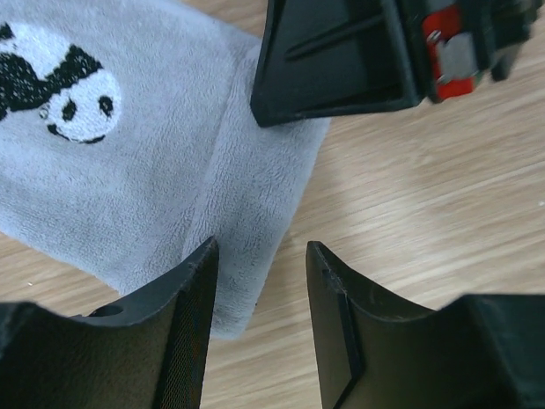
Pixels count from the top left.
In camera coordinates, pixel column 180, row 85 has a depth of 0.161 m.
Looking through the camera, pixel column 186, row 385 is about 0.092 m away.
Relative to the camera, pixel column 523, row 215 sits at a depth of 0.173 m.
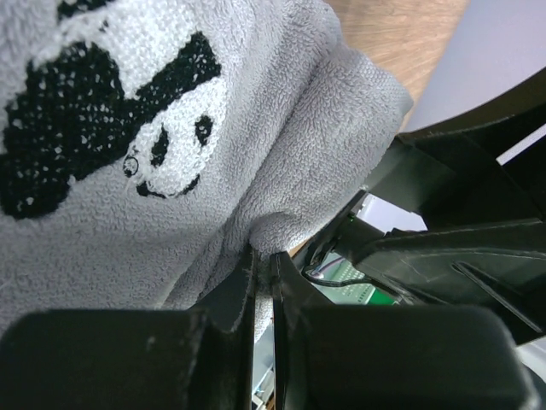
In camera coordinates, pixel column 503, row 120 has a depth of 0.157 m.
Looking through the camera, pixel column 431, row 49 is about 0.455 m away.
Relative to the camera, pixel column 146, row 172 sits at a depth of 0.085 m.
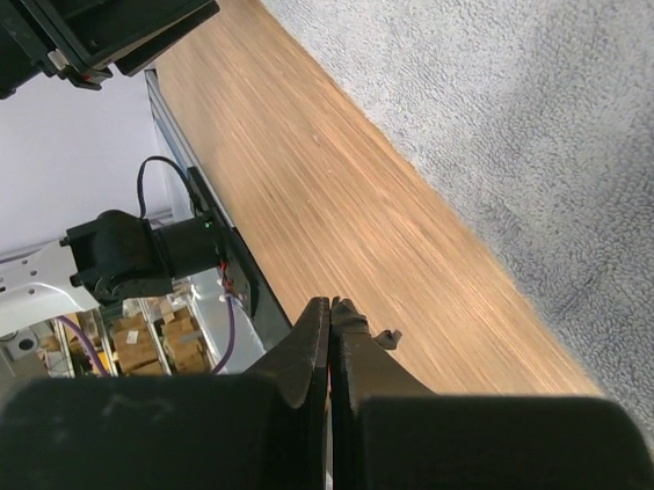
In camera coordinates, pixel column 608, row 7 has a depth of 0.102 m.
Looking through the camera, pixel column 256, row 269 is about 0.454 m away.
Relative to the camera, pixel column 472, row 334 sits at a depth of 0.184 m.
